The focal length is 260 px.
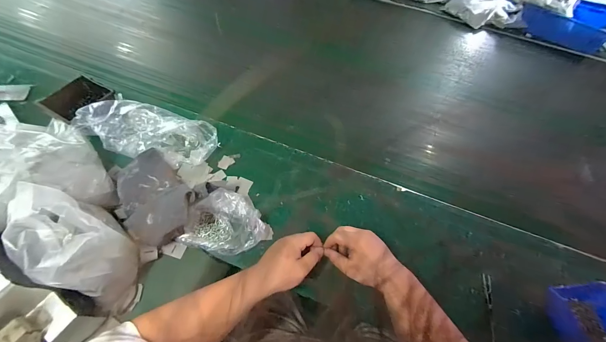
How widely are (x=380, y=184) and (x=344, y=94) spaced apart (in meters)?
0.92

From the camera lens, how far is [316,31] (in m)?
1.30

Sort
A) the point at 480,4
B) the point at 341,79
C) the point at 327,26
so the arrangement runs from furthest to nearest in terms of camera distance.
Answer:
the point at 341,79 → the point at 327,26 → the point at 480,4

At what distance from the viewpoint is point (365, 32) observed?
125.8cm

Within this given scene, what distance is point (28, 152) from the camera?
0.47m

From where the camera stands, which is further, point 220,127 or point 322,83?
point 322,83

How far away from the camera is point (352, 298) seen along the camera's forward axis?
45.5 centimetres

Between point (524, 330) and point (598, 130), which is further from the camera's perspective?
point (598, 130)

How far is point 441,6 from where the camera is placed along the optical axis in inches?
41.91

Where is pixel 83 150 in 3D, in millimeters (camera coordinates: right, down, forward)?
(-422, -39, 509)

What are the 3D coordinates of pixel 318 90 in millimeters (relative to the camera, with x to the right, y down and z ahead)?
(87, -434, 1427)

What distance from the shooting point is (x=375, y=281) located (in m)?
0.45

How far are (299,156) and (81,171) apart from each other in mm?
428

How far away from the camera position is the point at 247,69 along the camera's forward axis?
1.39 meters

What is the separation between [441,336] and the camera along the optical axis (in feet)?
1.32

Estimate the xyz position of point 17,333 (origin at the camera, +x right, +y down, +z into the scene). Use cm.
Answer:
(-36.1, 20.6, 33.4)

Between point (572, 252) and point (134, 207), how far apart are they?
0.87m

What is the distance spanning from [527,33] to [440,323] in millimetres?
1223

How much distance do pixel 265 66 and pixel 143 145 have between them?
997 millimetres

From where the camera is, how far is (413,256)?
52.9 centimetres

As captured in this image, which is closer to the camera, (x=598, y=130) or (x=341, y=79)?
(x=598, y=130)

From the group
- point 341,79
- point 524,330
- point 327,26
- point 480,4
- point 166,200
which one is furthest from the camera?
point 341,79

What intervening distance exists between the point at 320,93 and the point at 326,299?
3.798ft
